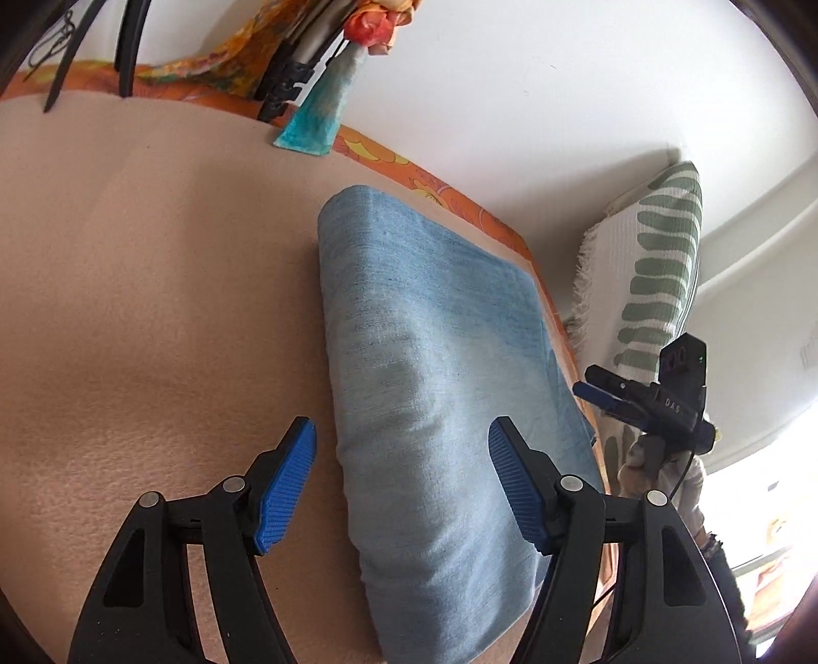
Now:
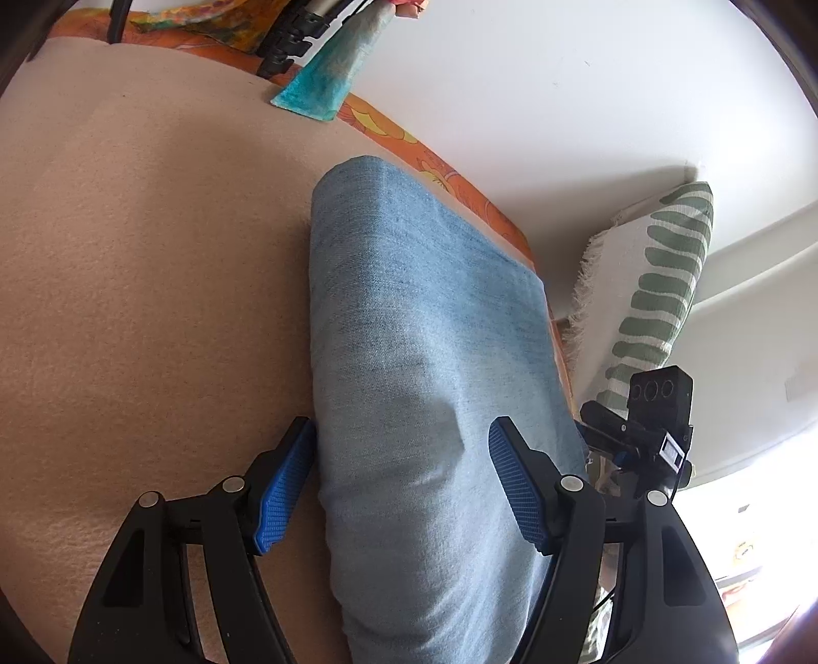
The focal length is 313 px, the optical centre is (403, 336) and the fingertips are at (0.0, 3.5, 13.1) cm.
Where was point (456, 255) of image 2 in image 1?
[440, 257]
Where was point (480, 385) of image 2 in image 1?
[470, 362]
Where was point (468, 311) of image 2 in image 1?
[455, 302]
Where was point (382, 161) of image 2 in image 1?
[369, 188]
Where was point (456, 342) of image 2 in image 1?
[444, 327]
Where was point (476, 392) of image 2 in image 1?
[466, 367]
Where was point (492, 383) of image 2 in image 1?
[483, 361]
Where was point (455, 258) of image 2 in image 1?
[440, 260]
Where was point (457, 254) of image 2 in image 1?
[442, 256]
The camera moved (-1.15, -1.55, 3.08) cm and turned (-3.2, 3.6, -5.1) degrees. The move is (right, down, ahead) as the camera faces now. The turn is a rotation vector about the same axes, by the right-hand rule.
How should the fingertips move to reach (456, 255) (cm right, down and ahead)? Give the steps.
In image 1: (440, 257)
Lens distortion: small
Corrected for the turn = (440, 257) rotated by (3.2, -3.6, 5.1) degrees = (428, 241)
Parallax in x = 428 - 456 = -28 px
Pixels from centre = 428 - 403 = 25 px
Depth = (focal length · move right - pixels from centre · move ahead) / parallax = (313 · (-1.15) - 25 · 3.08) / (-28) = (-359.95 - 77) / (-28) = -436.95 / (-28) = 15.6 cm
Right of the camera ≈ 2.7 cm
Down from the camera ≈ -4.2 cm
Offset = (right, down, depth) - fingertips = (2.7, -4.2, 15.6) - (0.0, 3.5, 13.1) = (2.7, -7.7, 2.5) cm
Would the fingertips close on that exact spot? no
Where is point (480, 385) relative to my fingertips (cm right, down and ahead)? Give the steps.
In image 1: (470, 362)
Lens distortion: small
Corrected for the turn = (470, 362) rotated by (3.2, -3.6, 5.1) degrees = (448, 349)
Parallax in y = 349 - 385 = -36 px
Pixels from centre = 349 - 336 = 13 px
Depth = (focal length · move down - pixels from centre · move ahead) / parallax = (313 · (-1.55) - 13 · 3.08) / (-36) = (-485.15 - 40.04) / (-36) = -525.19 / (-36) = 14.6 cm
Right of the camera ≈ 3.7 cm
Down from the camera ≈ 2.4 cm
Offset = (right, down, depth) - fingertips = (3.7, 2.4, 14.6) - (0.0, 3.5, 13.1) = (3.7, -1.1, 1.5) cm
Would the fingertips close on that exact spot? no
